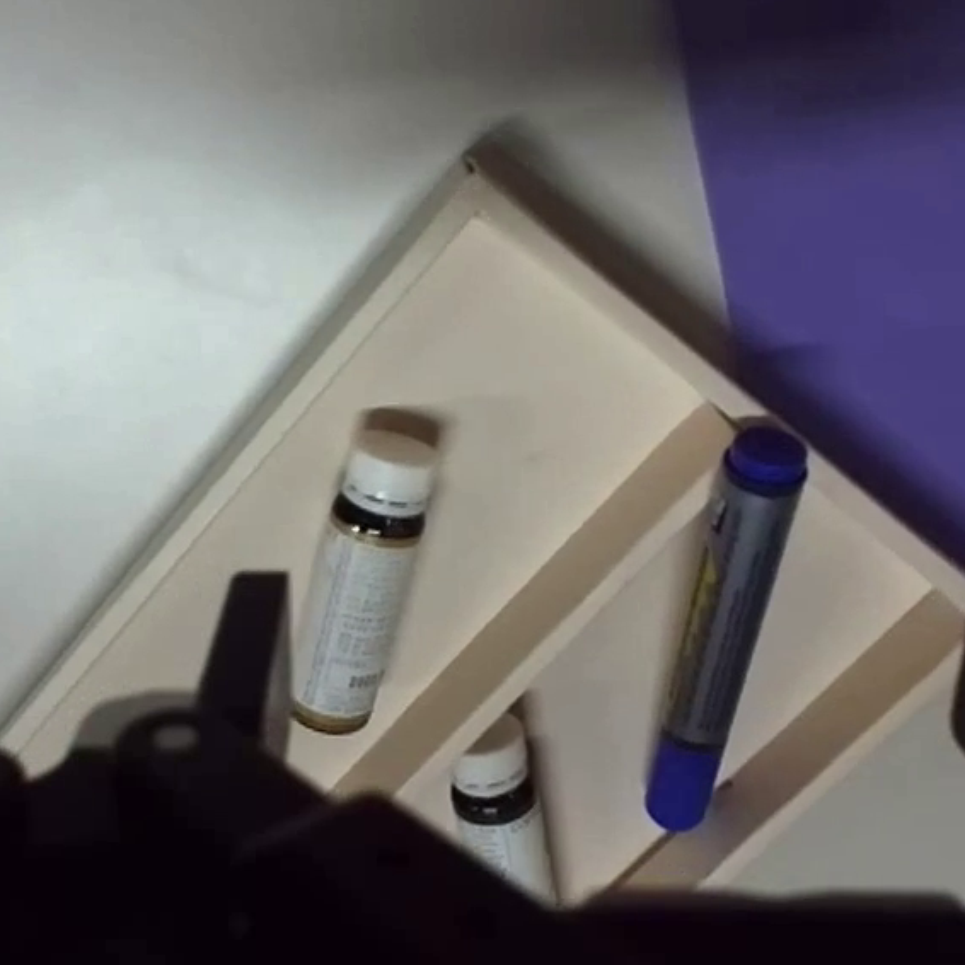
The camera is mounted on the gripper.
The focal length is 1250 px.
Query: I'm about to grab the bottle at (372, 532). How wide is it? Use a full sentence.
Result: The breadth of the bottle at (372, 532) is about 23 mm.
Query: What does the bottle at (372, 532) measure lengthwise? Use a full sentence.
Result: The actual length of the bottle at (372, 532) is close to 81 mm.
